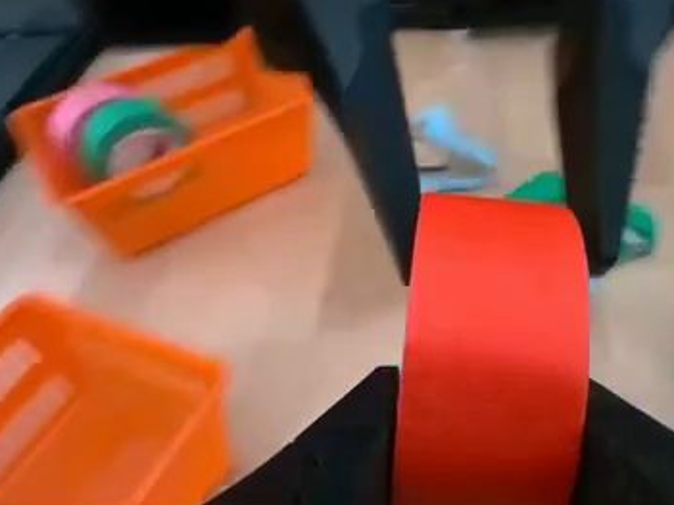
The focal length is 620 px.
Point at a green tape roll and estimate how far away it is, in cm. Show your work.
Pixel: (125, 121)
Edges: (81, 153), (168, 113)
Span in pixels = √((168 − 81)² + (153 − 113)²) = 96 px
Actual span ≈ 5.3 cm
Depth = focal length × actual span ÷ span in pixels = 620 × 5.3 ÷ 96 = 34.2 cm
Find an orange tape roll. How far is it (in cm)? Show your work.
Pixel: (496, 333)
Edges: (402, 369), (587, 388)
Span in pixels = √((587 − 402)² + (388 − 369)²) = 186 px
Actual span ≈ 2.5 cm
Depth = focal length × actual span ÷ span in pixels = 620 × 2.5 ÷ 186 = 8.3 cm
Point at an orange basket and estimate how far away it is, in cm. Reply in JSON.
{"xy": [66, 421], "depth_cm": 28.2}
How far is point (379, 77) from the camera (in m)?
0.12
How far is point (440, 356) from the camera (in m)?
0.08
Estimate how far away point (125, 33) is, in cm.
15.5
